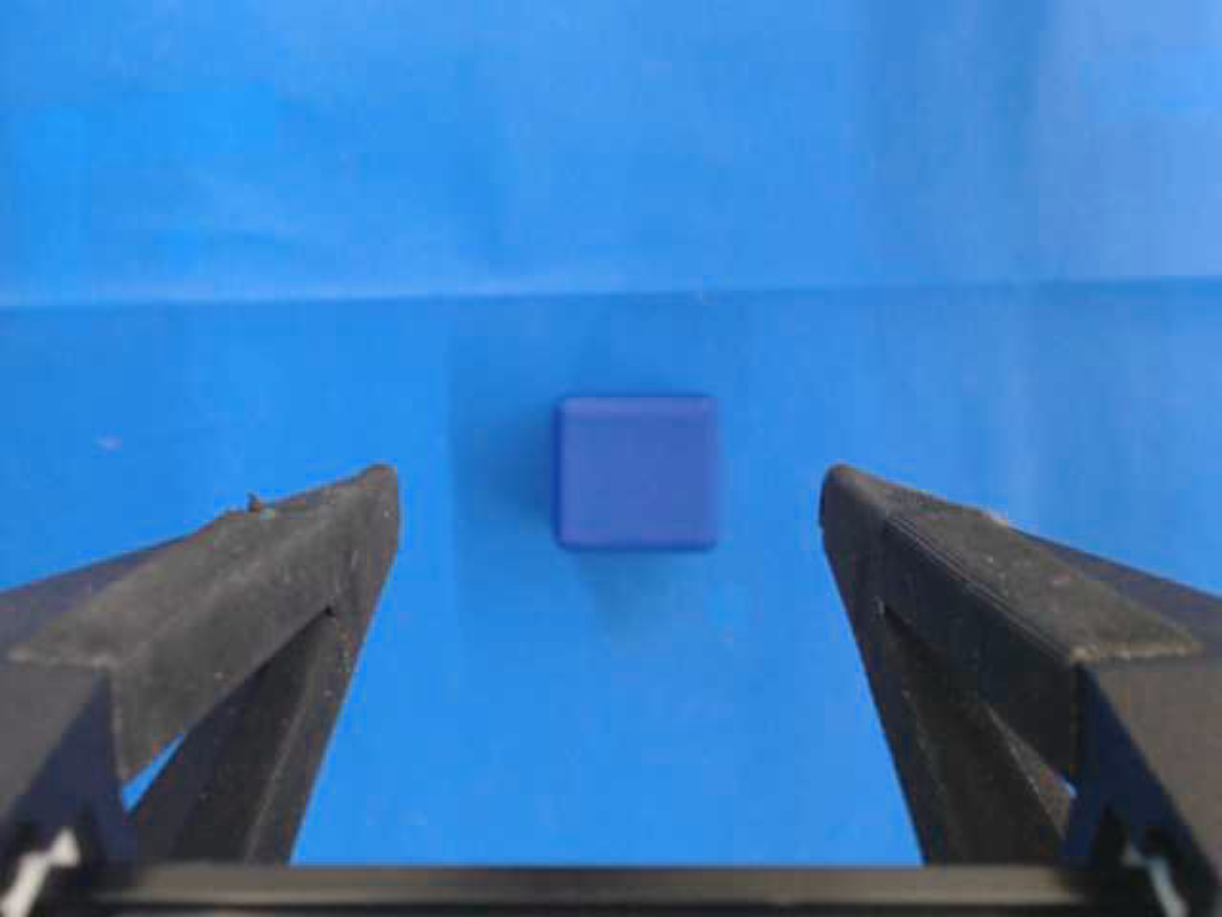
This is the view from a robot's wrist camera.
what is distance of the blue block at (638, 472) to the camera
(A) 58.4 centimeters
(B) 29.7 centimeters
B
What's the blue block at (638, 472)'s width?
(A) 11.3 centimeters
(B) 5.7 centimeters
(C) 8.0 centimeters
(D) 4.0 centimeters
D
